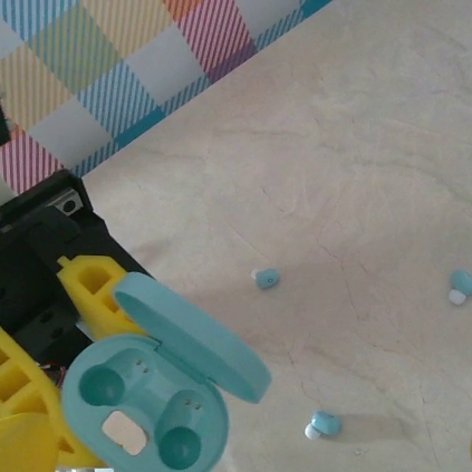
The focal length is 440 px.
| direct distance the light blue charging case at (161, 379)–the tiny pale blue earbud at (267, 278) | 0.273 m |
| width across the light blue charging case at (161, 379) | 0.056 m |
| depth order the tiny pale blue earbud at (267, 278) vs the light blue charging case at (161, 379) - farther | the tiny pale blue earbud |
